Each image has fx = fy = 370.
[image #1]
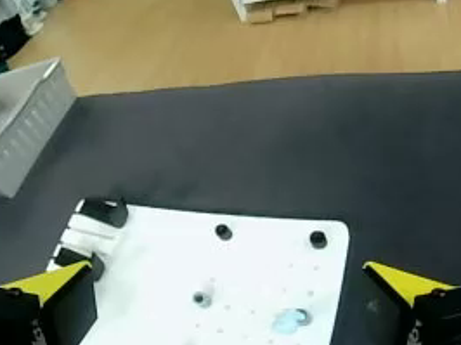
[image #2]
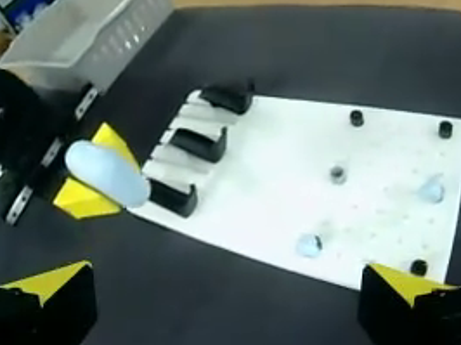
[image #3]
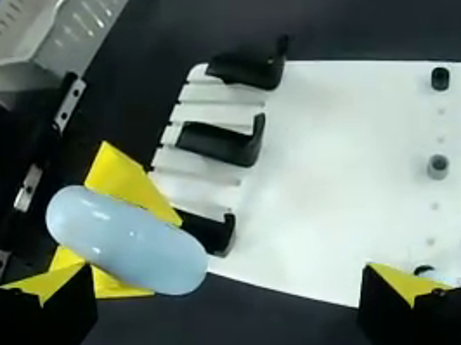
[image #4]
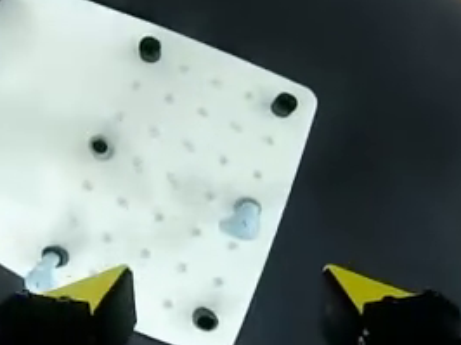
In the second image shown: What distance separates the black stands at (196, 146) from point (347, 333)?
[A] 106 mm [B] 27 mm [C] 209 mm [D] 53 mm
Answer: C
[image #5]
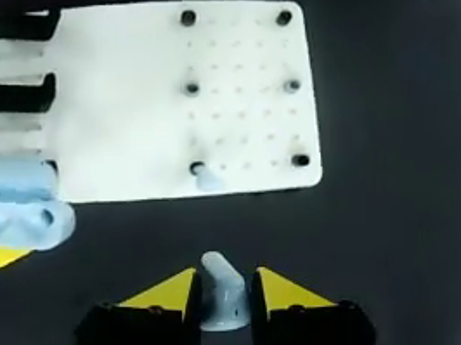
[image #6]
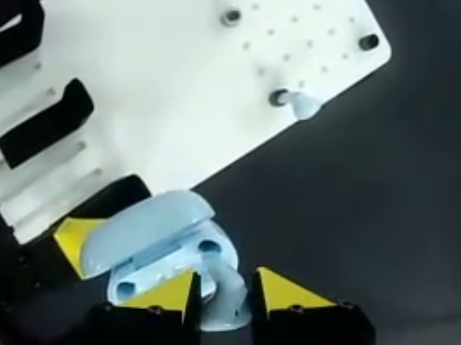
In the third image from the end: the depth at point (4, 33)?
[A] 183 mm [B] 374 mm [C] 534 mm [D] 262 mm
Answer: A
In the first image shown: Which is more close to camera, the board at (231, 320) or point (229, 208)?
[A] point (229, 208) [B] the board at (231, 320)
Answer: B
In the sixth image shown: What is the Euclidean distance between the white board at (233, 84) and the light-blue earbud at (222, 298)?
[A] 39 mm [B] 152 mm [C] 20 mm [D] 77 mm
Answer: B
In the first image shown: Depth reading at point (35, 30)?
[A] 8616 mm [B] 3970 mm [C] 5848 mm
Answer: B
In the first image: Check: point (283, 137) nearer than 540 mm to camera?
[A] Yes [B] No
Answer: A
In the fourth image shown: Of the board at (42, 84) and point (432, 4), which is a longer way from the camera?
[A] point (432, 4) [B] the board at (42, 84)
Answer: A
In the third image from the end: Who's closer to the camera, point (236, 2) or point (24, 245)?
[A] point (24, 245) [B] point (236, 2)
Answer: A
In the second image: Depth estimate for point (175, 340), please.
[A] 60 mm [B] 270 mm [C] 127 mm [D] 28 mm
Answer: B
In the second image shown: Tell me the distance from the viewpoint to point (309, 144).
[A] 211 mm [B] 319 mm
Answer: B
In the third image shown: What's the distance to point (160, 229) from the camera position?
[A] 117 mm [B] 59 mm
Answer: A
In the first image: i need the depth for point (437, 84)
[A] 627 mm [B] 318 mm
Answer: B
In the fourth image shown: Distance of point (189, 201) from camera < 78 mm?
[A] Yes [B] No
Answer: B
